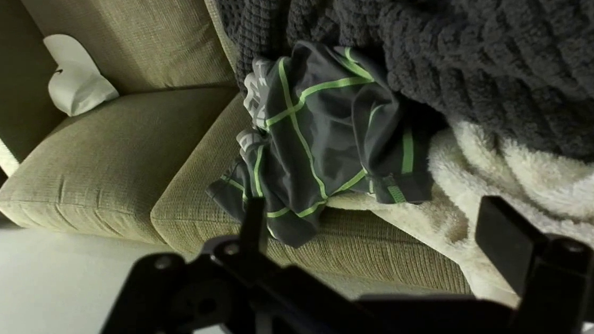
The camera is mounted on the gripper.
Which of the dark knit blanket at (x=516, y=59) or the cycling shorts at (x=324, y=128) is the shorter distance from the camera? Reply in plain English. The dark knit blanket is the nearer one.
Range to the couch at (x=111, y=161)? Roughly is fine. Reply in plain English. Approximately 0.81 m.
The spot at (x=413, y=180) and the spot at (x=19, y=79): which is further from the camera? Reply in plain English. That would be the spot at (x=19, y=79).
